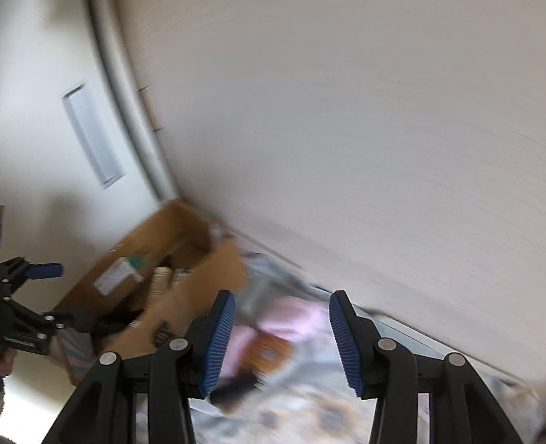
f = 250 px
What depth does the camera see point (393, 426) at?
~0.038 m
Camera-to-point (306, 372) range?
~0.230 m
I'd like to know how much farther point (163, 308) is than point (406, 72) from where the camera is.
~0.123 m
